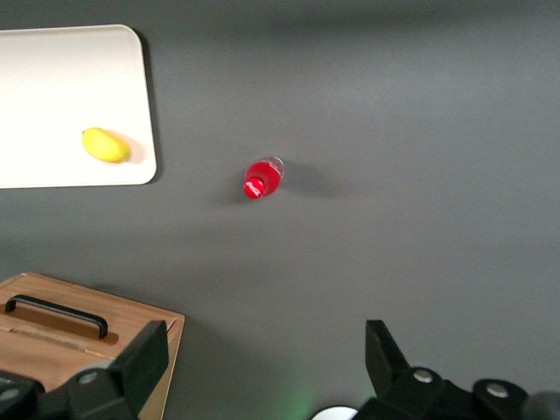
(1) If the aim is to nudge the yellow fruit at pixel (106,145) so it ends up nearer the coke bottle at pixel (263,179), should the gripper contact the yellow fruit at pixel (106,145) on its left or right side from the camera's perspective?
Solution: Left.
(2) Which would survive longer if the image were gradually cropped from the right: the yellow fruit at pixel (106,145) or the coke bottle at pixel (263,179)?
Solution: The yellow fruit.
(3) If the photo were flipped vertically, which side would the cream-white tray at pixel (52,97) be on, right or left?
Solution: Left.
